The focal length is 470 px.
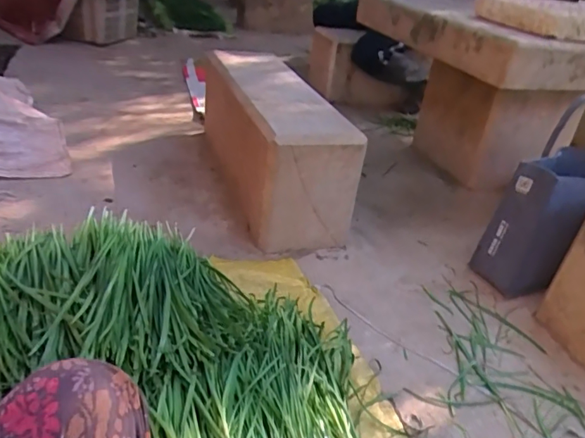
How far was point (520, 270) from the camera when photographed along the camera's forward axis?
3.648 ft

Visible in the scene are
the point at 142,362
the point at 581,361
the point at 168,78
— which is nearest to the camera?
the point at 142,362

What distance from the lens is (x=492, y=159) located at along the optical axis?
143.0 cm

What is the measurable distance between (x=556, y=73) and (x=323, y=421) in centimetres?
94.9

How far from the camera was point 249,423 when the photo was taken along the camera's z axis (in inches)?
25.08

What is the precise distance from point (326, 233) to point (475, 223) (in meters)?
0.455

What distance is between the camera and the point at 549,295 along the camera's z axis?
104.5 cm

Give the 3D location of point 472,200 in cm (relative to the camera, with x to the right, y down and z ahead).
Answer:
(53.9, -5.6, 141.5)

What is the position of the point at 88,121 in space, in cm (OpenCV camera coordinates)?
(-69.6, -33.4, 161.3)

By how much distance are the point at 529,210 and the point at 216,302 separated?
73.0 cm

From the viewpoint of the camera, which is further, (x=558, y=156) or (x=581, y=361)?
(x=558, y=156)

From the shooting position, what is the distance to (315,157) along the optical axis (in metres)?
1.054

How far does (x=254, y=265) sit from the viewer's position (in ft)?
3.682

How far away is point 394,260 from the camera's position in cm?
122.4

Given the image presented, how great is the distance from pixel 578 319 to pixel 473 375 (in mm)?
263

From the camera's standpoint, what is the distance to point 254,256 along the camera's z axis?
1170 millimetres

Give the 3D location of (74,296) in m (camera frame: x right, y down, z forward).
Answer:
(-0.343, 0.122, 0.743)

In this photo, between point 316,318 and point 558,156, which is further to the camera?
point 558,156

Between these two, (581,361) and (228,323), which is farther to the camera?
(581,361)

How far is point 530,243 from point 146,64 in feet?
6.020

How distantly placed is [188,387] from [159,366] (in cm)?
5.2

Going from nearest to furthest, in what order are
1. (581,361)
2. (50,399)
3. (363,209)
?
(50,399) < (581,361) < (363,209)

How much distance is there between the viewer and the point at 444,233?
133.9cm
